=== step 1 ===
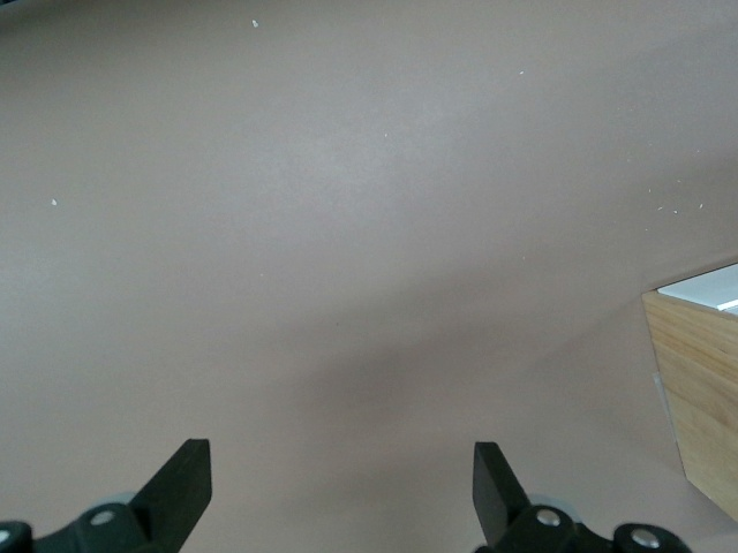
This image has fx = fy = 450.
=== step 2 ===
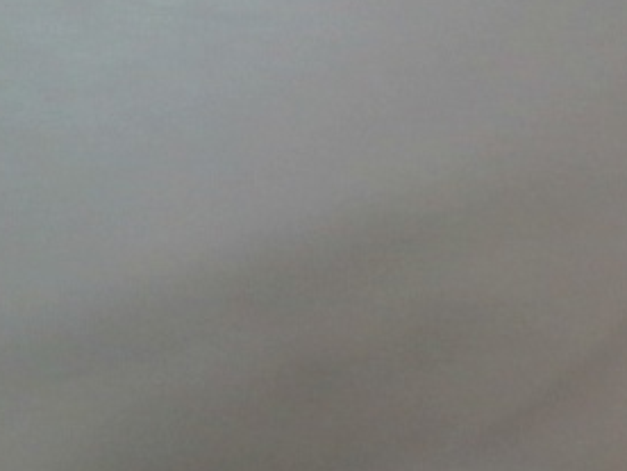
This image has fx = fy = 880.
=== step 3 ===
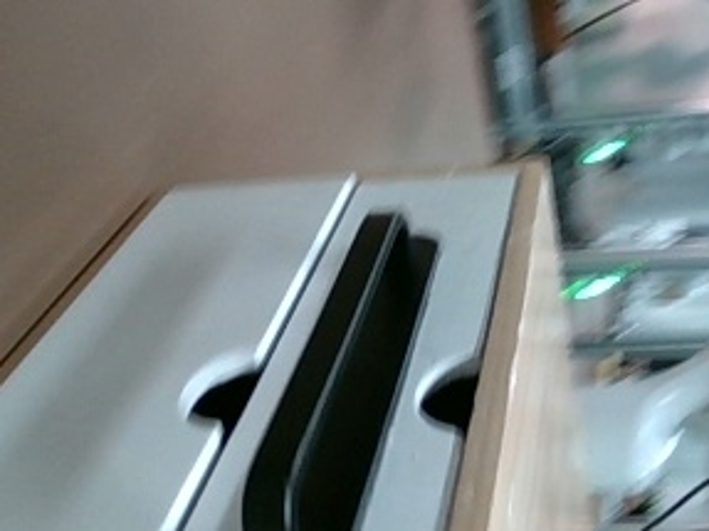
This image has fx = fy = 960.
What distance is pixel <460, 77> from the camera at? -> 54.3 inches.
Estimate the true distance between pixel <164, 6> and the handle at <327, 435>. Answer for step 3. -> 13.0 inches.
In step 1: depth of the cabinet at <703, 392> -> 18.6 inches.
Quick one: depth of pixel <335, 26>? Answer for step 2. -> 19.5 inches.
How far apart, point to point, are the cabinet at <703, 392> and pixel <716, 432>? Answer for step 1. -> 1.8 inches.
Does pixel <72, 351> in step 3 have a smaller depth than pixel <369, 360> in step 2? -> Yes.
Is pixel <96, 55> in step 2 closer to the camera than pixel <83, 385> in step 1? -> Yes.
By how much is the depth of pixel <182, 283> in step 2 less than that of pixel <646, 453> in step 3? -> 18.2 inches.
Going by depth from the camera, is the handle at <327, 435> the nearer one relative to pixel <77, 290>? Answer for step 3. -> Yes.
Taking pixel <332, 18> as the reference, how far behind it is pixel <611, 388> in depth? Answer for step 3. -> 7.7 inches.
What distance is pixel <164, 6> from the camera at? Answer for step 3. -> 21.1 inches.
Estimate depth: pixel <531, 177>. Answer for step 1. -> 20.3 inches.
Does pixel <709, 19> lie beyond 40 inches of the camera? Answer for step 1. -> No.
